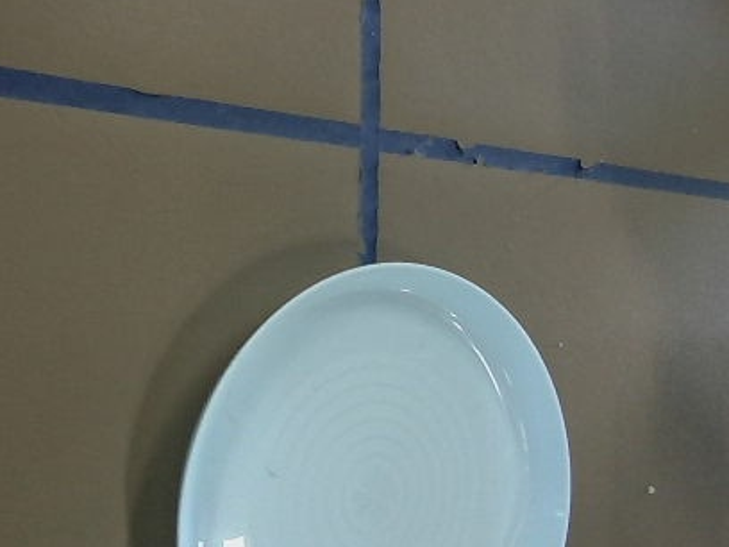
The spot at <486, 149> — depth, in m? 0.383 m
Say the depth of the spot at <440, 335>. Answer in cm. 36.1 cm
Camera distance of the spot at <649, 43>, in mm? 453 mm
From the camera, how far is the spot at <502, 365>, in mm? 376 mm
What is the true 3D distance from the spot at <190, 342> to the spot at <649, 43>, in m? 0.303 m
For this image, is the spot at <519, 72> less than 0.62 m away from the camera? yes
